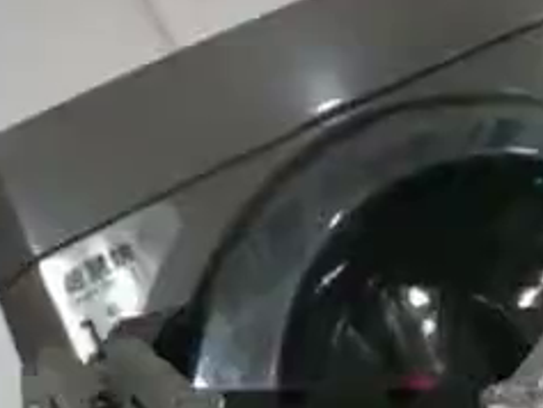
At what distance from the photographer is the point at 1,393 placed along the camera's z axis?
137.6 centimetres

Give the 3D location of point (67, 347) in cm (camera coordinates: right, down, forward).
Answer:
(-16.6, 11.6, 63.4)

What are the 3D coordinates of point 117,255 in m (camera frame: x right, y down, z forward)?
(-0.131, 0.043, 0.663)

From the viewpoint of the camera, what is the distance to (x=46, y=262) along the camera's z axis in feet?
2.172

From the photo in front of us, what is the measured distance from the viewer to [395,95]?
29.30 inches

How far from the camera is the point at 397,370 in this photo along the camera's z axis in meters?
0.657

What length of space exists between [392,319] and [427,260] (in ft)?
0.214

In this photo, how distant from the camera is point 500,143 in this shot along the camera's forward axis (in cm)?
68.5

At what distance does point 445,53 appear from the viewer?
771 mm

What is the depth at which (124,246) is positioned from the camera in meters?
0.666

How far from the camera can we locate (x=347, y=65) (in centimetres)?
76.0

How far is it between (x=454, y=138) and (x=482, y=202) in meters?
0.065

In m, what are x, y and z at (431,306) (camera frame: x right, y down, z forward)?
(0.144, 0.091, 0.682)

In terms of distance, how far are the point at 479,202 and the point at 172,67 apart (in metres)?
0.325

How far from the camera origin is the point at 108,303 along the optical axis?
0.646 m

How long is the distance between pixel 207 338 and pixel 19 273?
0.609ft

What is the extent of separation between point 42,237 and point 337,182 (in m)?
0.262

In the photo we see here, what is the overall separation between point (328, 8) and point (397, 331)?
1.133 ft
